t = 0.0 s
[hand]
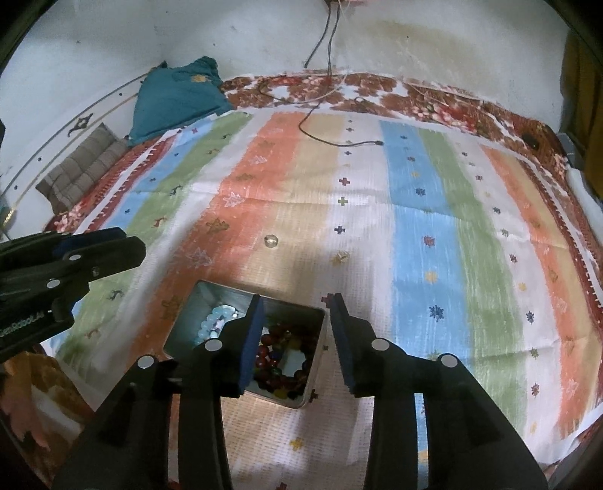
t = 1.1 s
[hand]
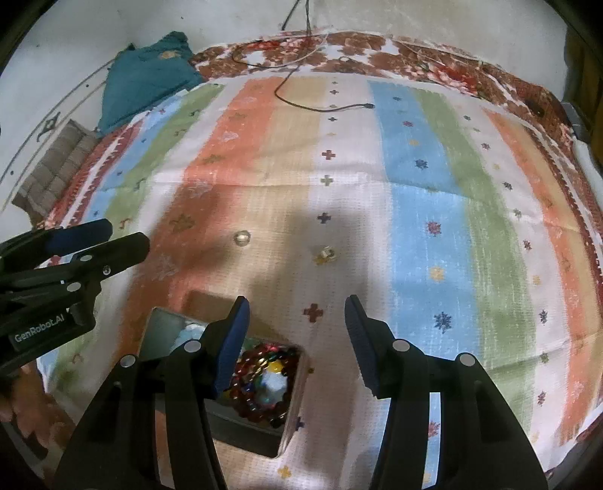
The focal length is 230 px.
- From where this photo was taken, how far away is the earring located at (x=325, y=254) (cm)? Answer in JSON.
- {"result_cm": 25.0}
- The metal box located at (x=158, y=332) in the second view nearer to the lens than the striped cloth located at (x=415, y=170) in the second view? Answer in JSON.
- {"result": true}
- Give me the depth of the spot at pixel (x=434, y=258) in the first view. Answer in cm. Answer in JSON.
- {"result_cm": 29.1}
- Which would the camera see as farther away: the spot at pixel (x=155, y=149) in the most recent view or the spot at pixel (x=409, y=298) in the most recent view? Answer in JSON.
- {"result": "spot at pixel (x=155, y=149) in the most recent view"}
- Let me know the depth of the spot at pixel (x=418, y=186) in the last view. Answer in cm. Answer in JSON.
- {"result_cm": 27.7}
